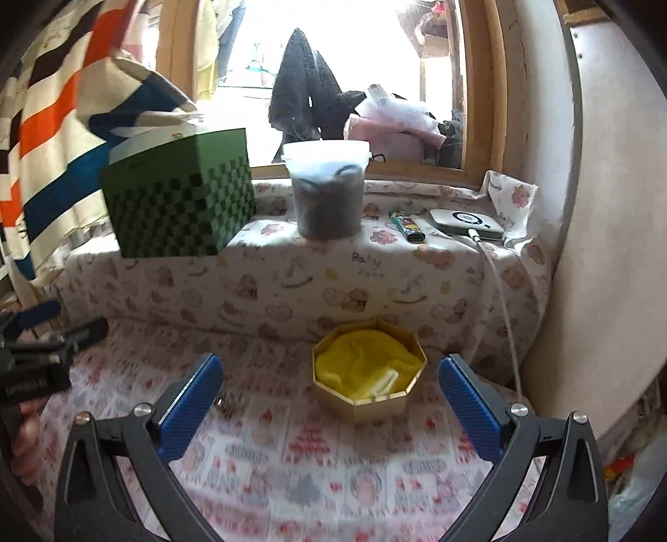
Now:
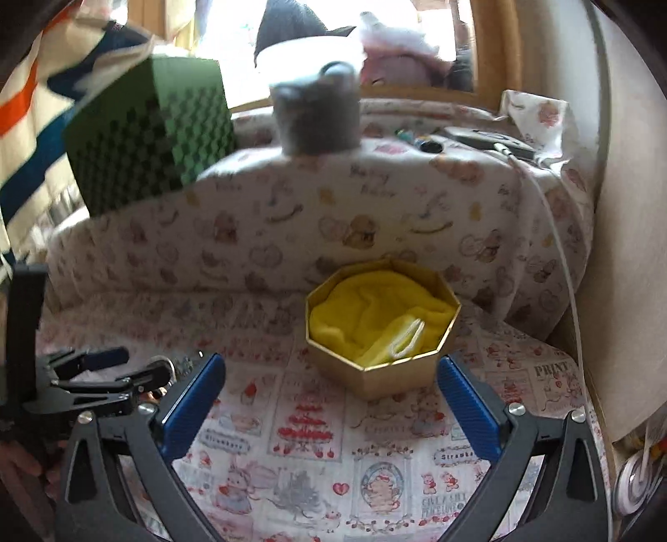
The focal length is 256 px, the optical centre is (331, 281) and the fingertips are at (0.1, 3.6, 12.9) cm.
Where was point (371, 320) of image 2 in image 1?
[360, 368]
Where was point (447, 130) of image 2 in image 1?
[431, 215]
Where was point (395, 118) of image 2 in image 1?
[390, 199]
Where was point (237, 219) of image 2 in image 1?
[259, 282]
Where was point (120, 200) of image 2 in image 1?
[154, 250]
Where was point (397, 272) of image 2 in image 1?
[381, 331]
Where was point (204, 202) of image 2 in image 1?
[231, 264]
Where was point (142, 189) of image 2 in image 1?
[180, 249]
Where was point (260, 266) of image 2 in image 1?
[273, 319]
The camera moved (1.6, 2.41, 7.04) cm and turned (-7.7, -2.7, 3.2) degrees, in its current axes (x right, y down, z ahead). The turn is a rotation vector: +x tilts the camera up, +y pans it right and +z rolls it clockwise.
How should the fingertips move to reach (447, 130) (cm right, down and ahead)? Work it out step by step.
In image 1: (431, 215)
Lens distortion: too large to triangulate
Depth by eye ≈ 21.0 cm
Right of the camera ≈ 11.9 cm
Down from the camera ≈ -15.5 cm
From the fingertips = (right, down, depth) − fingertips = (11.9, -15.5, 21.0) − (0.1, 3.6, 12.9) = (11.8, -19.1, 8.1) cm
Between the fingers? no
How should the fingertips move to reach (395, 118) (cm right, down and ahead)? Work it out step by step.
In image 1: (390, 199)
Lens distortion: too large to triangulate
Depth by eye ≈ 23.9 cm
Right of the camera ≈ 7.2 cm
Down from the camera ≈ -18.4 cm
From the fingertips = (right, down, depth) − fingertips = (7.2, -18.4, 23.9) − (0.1, 3.6, 12.9) = (7.1, -22.0, 11.0) cm
Between the fingers? no
